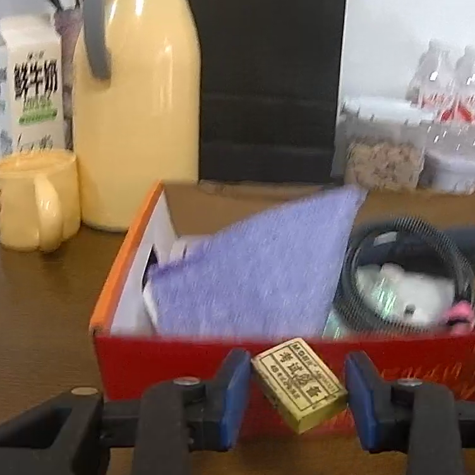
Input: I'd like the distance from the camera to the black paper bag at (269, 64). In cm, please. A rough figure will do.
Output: 56 cm
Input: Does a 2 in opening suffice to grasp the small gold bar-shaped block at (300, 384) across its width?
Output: Yes
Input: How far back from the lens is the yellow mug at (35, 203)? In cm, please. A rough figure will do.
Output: 39 cm
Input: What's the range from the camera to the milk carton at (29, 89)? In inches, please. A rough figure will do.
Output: 18 in
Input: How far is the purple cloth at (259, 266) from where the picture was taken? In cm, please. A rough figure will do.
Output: 25 cm
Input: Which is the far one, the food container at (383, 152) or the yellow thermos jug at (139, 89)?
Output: The food container
